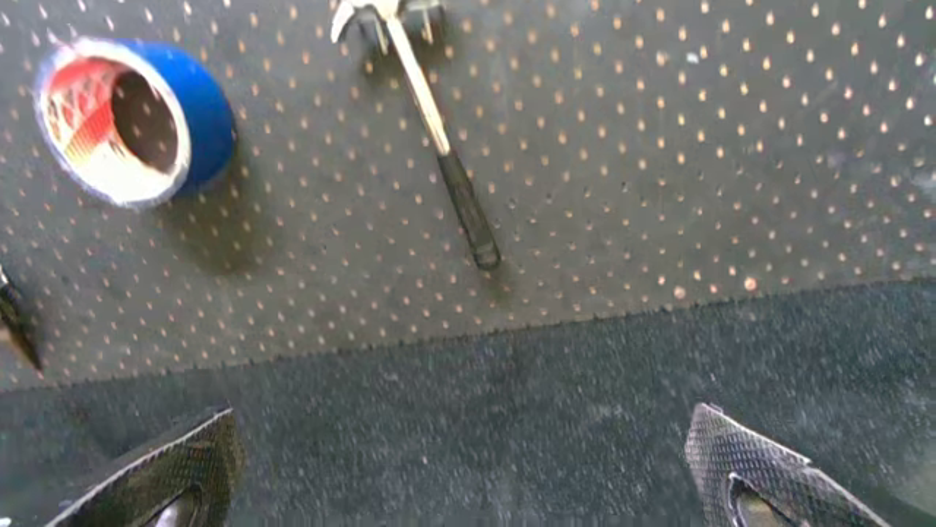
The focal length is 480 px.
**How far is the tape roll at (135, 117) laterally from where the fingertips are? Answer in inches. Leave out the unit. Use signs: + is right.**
-8.8

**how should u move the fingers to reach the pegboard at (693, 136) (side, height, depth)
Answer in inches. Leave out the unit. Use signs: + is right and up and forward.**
(5.6, 0.1, 9.5)

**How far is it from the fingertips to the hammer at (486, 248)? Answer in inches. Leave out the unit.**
9.1

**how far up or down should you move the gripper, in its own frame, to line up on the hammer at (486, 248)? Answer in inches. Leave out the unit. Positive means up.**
-2.7

